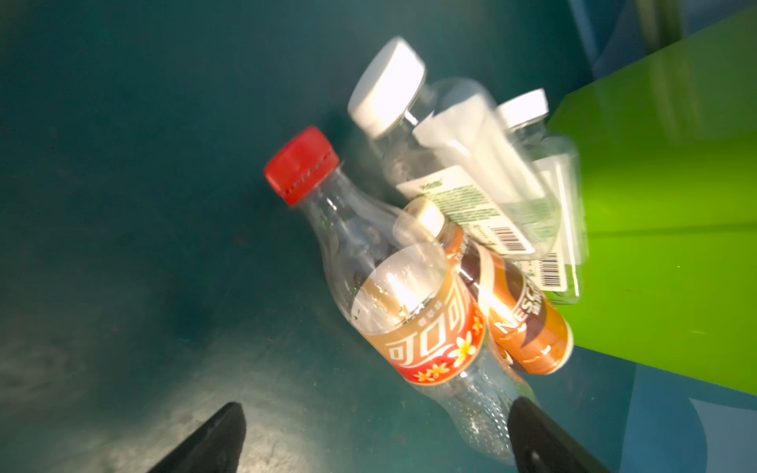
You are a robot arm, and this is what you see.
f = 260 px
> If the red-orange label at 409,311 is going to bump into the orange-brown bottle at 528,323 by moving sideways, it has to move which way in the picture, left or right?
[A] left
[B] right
[B] right
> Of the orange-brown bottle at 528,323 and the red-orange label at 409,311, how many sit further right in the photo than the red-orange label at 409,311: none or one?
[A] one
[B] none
[A] one
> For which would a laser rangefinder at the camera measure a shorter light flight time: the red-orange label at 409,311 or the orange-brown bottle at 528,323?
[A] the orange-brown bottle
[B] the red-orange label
[B] the red-orange label
